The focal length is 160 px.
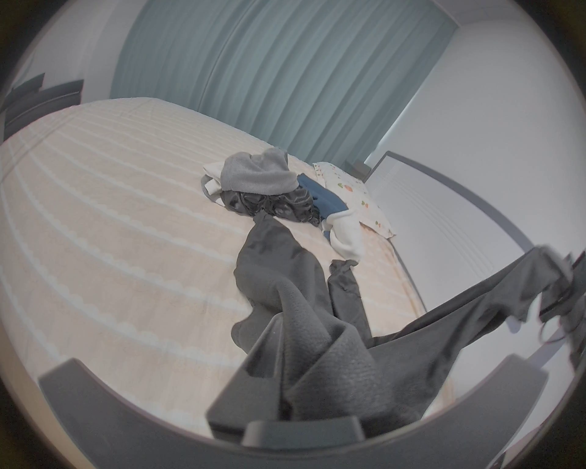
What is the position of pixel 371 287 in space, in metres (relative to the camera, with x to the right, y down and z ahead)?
(0.229, 0.154, 0.416)

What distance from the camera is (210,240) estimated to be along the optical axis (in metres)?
0.267

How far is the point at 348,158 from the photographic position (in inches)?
58.37

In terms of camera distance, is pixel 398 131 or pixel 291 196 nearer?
pixel 291 196

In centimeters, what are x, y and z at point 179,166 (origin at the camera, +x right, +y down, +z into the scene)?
(-31.4, -18.9, 36.0)

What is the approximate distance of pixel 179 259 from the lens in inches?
8.28

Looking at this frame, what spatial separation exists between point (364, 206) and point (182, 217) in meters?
0.737

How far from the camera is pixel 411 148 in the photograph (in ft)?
2.762

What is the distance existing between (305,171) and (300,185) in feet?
1.814

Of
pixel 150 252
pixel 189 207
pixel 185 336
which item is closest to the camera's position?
pixel 185 336

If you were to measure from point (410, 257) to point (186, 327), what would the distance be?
78.8cm

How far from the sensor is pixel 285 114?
3.985 ft

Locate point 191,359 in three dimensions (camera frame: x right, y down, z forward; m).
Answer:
(-0.116, 0.144, 0.133)

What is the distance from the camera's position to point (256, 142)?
953 mm

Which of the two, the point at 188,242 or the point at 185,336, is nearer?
the point at 185,336

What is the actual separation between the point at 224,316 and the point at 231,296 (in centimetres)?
3.3

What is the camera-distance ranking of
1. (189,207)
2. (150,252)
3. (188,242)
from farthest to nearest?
1. (189,207)
2. (188,242)
3. (150,252)

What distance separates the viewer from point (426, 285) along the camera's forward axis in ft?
1.569

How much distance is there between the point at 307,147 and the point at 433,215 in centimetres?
122.9

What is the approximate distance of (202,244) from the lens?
25.2cm

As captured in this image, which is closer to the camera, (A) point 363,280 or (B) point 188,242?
(B) point 188,242

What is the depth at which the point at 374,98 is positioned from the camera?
3.477ft

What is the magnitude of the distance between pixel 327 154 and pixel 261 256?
1.511m
